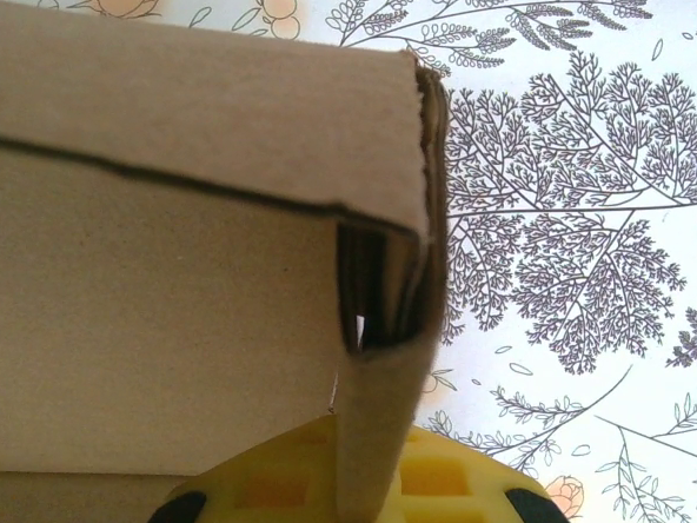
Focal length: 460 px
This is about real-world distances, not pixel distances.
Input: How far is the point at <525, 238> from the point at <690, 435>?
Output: 9.8 centimetres.
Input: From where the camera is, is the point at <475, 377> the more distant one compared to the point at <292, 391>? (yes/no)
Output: Yes.
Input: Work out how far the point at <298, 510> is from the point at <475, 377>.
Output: 11.0 centimetres.
